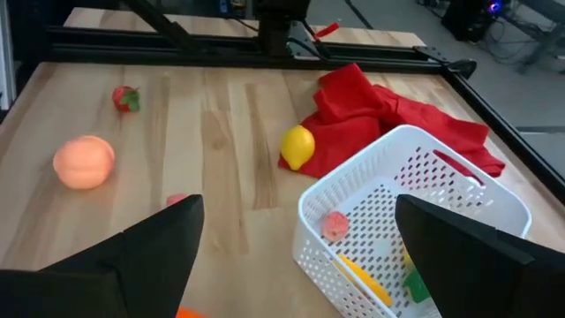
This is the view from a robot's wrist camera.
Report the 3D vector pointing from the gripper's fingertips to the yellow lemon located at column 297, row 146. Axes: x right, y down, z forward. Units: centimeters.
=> (0.8, -3.3, 24.0)
